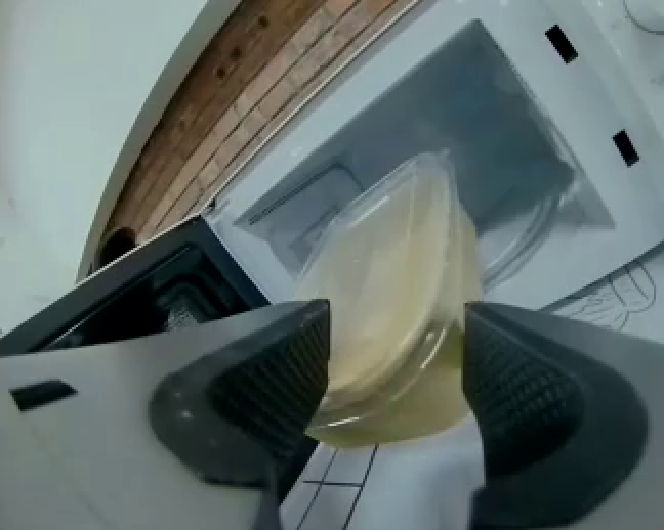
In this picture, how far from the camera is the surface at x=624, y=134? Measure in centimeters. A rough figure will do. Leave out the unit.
13
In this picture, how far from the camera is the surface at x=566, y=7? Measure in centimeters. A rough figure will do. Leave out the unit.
9
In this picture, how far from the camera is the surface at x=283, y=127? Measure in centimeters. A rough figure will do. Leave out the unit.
22
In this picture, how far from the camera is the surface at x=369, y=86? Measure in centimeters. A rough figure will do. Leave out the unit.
18
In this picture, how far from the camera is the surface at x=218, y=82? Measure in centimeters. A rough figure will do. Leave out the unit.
74
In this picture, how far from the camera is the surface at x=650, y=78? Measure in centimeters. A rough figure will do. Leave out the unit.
8
